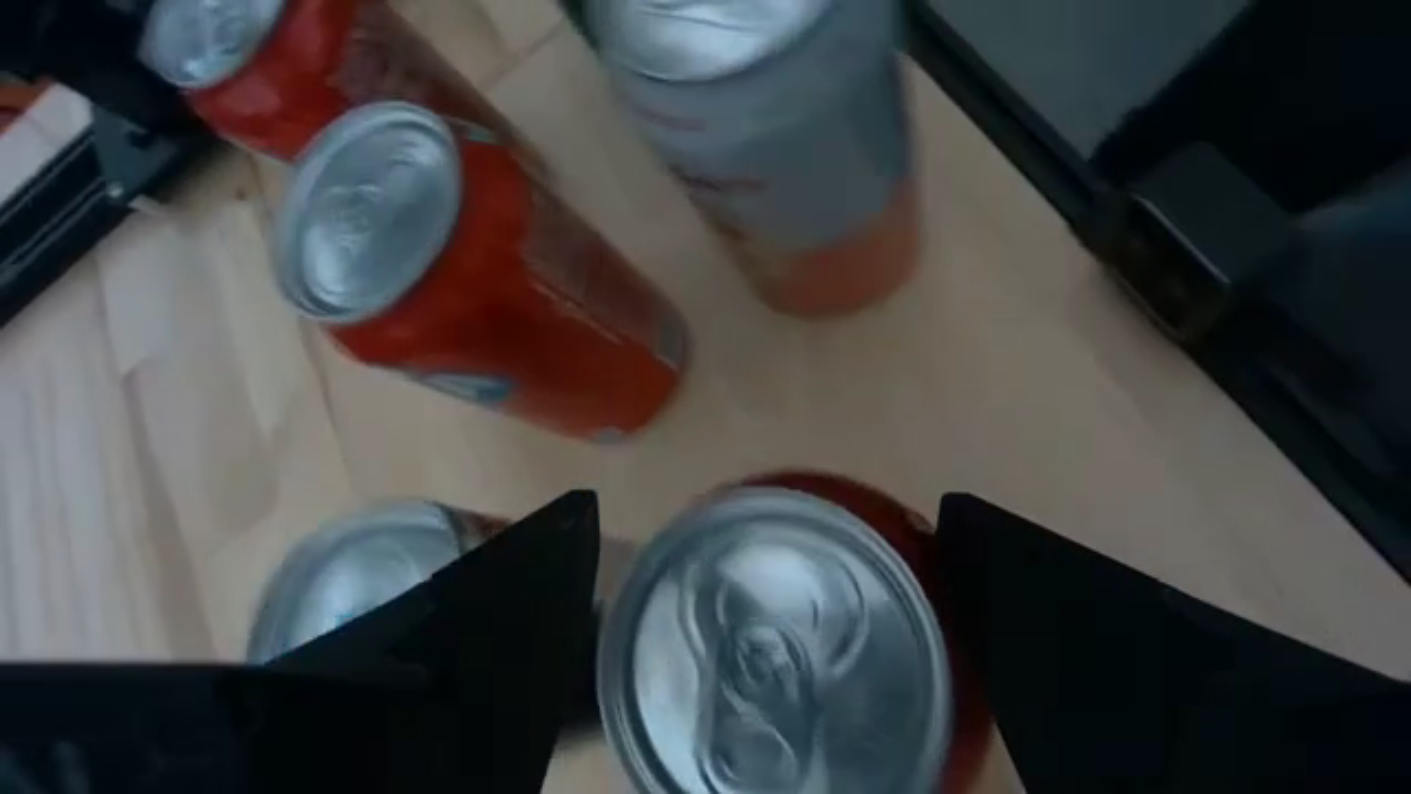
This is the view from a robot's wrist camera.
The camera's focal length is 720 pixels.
Q: How wide does the hand have to open to take the orange can at (453, 274)? Round it. Reply in plain English.
A: The width across the orange can at (453, 274) works out to 6 cm.
Q: Looking at this photo, what's the depth of the silver can at (777, 669)? Round it. Reply in plain English.
A: The silver can at (777, 669) sits 11 cm from the camera.
Q: Determine the length of the orange can at (453, 274). Round it. Reply in plain English.
A: Physically, the orange can at (453, 274) is about 13 cm in length.
Q: Where along the depth axis is the red can at (276, 62), counting from the camera? Round it. Reply in plain English.
A: The image puts the red can at (276, 62) at a depth of 19 cm.
